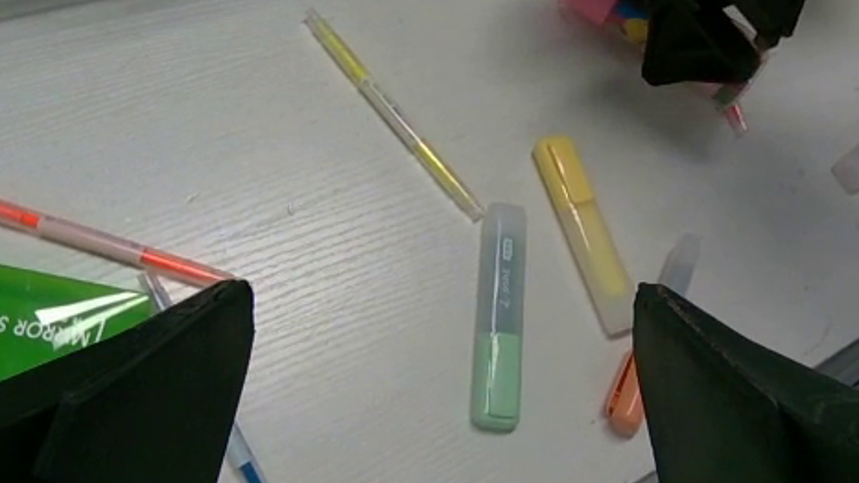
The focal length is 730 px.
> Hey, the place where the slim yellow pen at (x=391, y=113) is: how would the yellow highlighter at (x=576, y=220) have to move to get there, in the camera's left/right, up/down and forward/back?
Left: 10.3 cm, up: 6.0 cm, forward: 0.2 cm.
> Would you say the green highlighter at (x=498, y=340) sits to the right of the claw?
Yes.
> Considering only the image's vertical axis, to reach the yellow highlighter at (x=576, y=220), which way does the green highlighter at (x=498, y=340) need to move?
Up.
